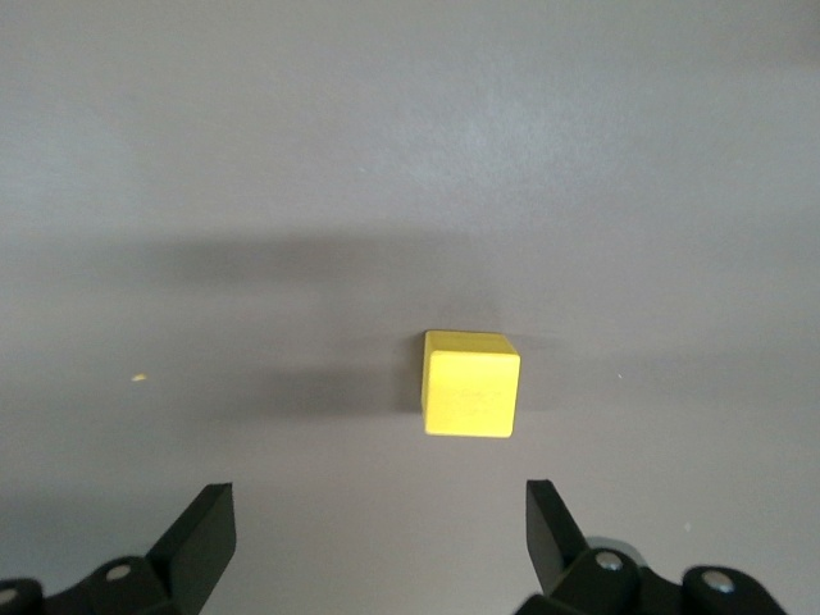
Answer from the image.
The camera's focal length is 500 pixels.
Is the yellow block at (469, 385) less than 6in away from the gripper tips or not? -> Yes.
